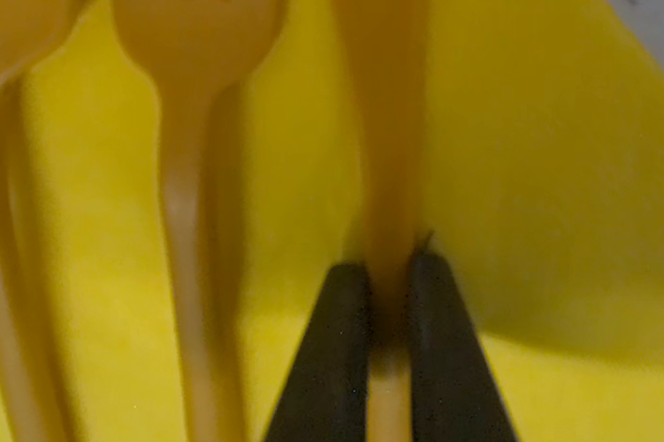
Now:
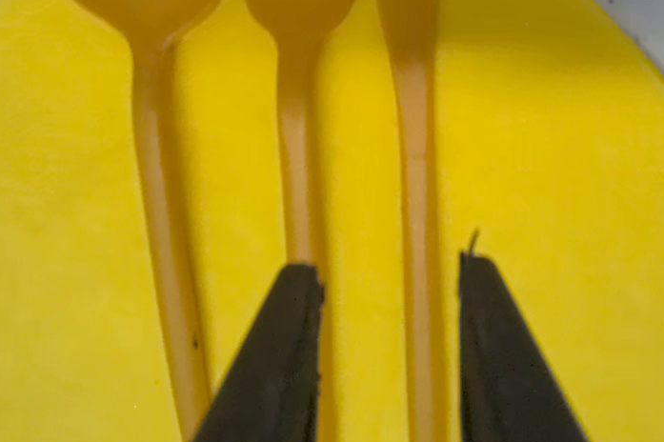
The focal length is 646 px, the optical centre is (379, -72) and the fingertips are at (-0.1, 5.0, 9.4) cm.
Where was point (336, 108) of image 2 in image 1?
[253, 181]
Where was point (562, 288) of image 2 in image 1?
[570, 434]
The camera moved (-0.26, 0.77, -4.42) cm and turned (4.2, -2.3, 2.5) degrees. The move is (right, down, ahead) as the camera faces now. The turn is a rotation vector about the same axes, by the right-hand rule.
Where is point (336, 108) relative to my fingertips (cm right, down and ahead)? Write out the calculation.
Match in image 1: (253, 181)
Lens distortion: small
Without the rotation = (253, 181) rotated by (-4.2, 2.3, -2.5) degrees = (289, 240)
Parallax in y = 240 − 108 = 132 px
Pixels from centre = 240 − (-72) = 312 px
Depth = (focal length × move down − pixels from centre × move ahead) ÷ parallax = (646 × 0.77 − 312 × (-4.42)) ÷ 132 = (497.42 − (-1379.04)) ÷ 132 = 1876.46 ÷ 132 = 14.2 cm
Right of the camera ≈ -0.9 cm
Down from the camera ≈ 3.7 cm
Offset = (right, down, depth) − fingertips = (-0.9, 3.7, 14.2) − (-0.1, 5.0, 9.4) = (-0.8, -1.3, 4.8) cm
Between the fingers? no
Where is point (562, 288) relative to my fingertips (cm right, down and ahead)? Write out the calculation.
Match in image 1: (570, 434)
Lens distortion: small
Without the rotation = (570, 434) rotated by (-4.2, 2.3, -2.5) degrees = (637, 513)
Parallax in y = 513 − 288 = 225 px
Pixels from centre = 513 − (-72) = 585 px
Depth = (focal length × move down − pixels from centre × move ahead) ÷ parallax = (646 × 0.77 − 585 × (-4.42)) ÷ 225 = (497.42 − (-2585.7)) ÷ 225 = 3083.12 ÷ 225 = 13.7 cm
Right of the camera ≈ 3.9 cm
Down from the camera ≈ 7.2 cm
Offset = (right, down, depth) − fingertips = (3.9, 7.2, 13.7) − (-0.1, 5.0, 9.4) = (4.0, 2.2, 4.3) cm
Between the fingers? no
